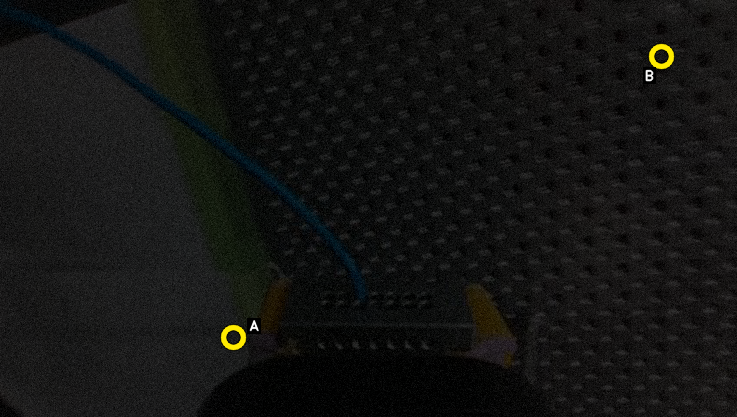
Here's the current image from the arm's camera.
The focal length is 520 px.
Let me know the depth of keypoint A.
45.9 centimetres
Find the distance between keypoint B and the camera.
28.1 centimetres
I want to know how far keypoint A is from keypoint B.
37.9 centimetres
